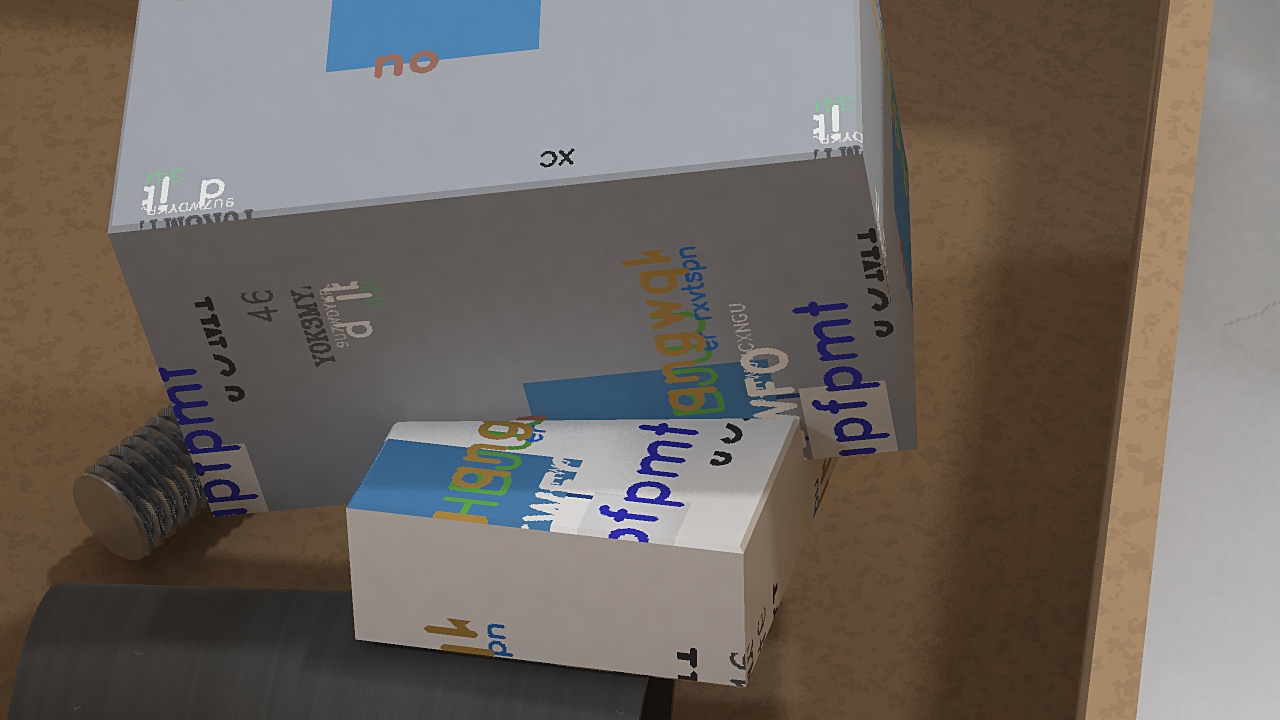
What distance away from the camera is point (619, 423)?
728mm

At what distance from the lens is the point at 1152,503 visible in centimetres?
61.4

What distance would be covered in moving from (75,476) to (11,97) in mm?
106

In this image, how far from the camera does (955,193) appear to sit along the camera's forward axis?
891 mm

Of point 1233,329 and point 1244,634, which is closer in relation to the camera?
point 1244,634

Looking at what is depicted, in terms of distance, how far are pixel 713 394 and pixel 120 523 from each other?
0.452 feet

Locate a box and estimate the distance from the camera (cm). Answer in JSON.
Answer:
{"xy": [510, 224], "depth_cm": 69.5}

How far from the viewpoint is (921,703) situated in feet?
2.631

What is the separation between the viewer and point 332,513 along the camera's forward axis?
831mm

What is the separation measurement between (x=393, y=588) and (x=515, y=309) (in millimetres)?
50

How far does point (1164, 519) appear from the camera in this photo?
0.837 metres

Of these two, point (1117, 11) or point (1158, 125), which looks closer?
point (1158, 125)

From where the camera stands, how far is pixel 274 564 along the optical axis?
823 mm

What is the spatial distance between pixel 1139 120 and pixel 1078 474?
0.325 feet

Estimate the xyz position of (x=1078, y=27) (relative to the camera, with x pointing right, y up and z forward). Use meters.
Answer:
(0.092, 0.070, 0.925)

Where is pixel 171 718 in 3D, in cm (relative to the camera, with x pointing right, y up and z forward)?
(-7.7, -5.9, 72.2)

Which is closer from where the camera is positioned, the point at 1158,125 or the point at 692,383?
the point at 1158,125

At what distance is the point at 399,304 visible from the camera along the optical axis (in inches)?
27.92
